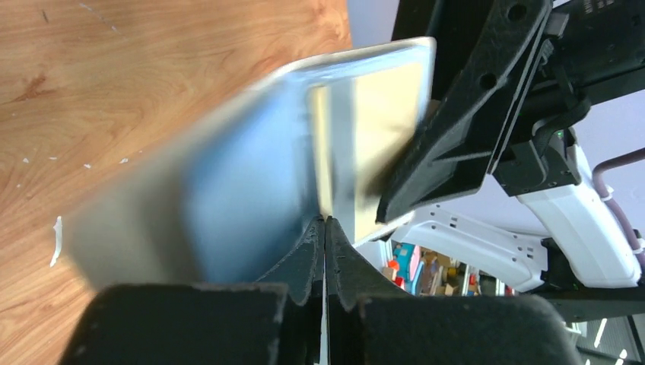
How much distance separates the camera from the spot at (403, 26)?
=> around 17.6 cm
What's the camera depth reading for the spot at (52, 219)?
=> around 21.8 cm
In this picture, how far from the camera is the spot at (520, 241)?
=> around 42.4 cm
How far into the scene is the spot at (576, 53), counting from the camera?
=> around 20.5 cm
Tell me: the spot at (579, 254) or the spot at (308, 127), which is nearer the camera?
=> the spot at (308, 127)
